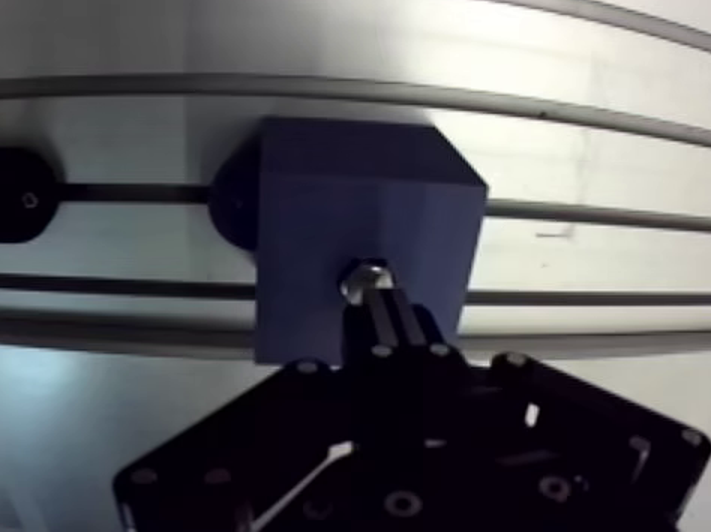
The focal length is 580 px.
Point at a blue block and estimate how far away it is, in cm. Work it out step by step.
Position in the image: (374, 194)
Edges: (258, 240), (476, 244)
Apparent span = √((476 − 258)² + (244 − 240)²) = 218 px
Physical span ≈ 7.3 cm
Depth = focal length × physical span ÷ apparent span = 580 × 7.3 ÷ 218 = 19.4 cm
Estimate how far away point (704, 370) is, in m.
0.300
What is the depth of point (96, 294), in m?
0.278
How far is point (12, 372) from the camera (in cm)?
28.7
